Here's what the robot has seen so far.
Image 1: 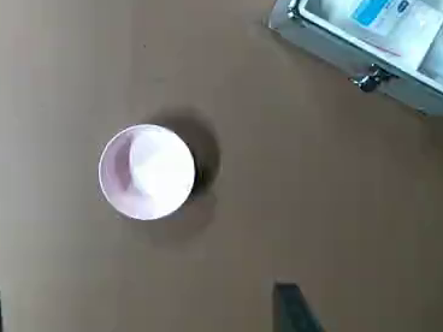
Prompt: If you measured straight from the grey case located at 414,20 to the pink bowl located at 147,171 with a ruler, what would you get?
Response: Approx. 362 mm.

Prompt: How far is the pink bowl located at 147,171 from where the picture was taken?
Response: Approx. 615 mm.

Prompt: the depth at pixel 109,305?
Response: Approx. 640 mm.

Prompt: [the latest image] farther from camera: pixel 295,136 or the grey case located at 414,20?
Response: Pixel 295,136.

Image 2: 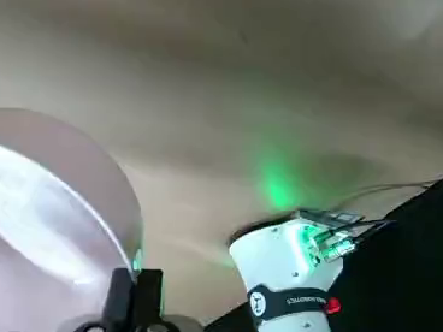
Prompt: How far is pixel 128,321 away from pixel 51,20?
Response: Approx. 327 mm.

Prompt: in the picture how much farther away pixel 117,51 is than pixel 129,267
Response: Approx. 274 mm.

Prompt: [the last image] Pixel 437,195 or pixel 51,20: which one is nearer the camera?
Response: Pixel 51,20.

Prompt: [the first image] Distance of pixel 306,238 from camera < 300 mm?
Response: Nope.

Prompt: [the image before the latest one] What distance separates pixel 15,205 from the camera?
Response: Approx. 602 mm.

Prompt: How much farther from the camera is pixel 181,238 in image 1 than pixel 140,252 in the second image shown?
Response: 457 mm.

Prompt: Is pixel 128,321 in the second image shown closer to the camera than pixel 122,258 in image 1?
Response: Yep.

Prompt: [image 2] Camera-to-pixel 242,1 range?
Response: Approx. 407 mm.

